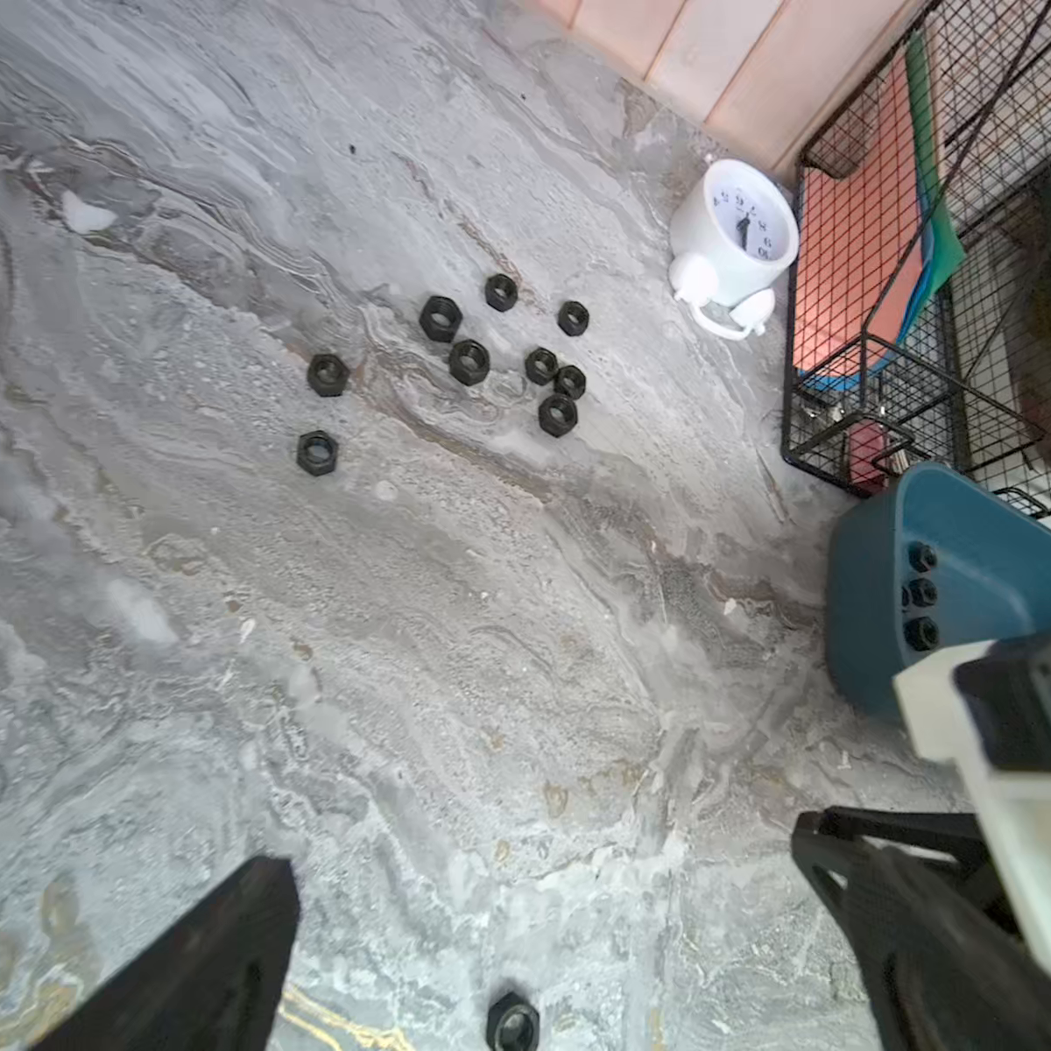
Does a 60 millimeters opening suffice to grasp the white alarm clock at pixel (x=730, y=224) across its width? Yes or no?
No.

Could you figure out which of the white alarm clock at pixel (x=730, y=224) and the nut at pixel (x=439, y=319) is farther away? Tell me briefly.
The white alarm clock, it's more distant.

